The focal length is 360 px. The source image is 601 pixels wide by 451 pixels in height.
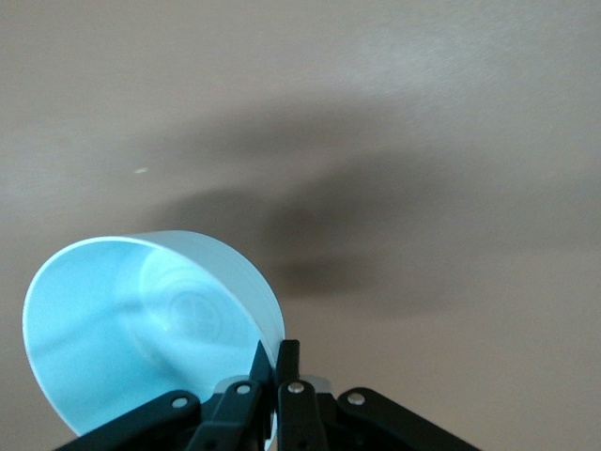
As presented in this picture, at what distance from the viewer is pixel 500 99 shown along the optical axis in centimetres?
21.8

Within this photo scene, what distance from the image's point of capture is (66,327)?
0.502 feet

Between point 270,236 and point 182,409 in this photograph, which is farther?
point 270,236

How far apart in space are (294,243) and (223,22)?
6.02 inches

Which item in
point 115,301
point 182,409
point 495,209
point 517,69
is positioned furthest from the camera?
point 495,209

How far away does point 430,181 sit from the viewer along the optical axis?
0.238 meters

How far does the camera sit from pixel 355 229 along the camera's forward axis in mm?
255

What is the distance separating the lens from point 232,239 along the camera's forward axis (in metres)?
0.271

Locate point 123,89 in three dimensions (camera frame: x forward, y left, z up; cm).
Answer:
(24.9, 12.4, 9.5)

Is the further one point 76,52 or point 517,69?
point 76,52

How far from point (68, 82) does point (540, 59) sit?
306 millimetres

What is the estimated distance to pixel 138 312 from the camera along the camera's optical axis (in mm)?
179

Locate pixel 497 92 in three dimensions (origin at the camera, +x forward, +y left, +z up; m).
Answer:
(0.217, -0.117, 0.081)

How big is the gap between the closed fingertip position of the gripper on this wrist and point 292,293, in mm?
114

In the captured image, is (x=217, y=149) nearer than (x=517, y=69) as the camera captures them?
No

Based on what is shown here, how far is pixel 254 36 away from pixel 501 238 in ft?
0.683

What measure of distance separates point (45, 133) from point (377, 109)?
0.793 ft

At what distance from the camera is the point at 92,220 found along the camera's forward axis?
11.17 inches

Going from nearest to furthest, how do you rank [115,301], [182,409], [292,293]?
1. [182,409]
2. [115,301]
3. [292,293]

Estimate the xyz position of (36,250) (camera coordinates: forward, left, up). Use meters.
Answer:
(0.301, 0.223, -0.020)

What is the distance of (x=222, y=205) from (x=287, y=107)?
0.083 meters

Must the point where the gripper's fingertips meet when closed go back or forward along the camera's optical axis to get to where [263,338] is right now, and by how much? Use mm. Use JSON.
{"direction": "back", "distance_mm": 27}

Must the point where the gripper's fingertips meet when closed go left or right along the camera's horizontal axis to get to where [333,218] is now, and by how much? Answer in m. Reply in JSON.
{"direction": "right", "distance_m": 0.032}

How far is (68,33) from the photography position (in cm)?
24.3

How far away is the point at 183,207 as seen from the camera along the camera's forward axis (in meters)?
0.268

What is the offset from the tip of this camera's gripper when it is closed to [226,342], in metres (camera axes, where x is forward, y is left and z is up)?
(0.024, 0.029, 0.000)

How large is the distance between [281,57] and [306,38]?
0.76 inches
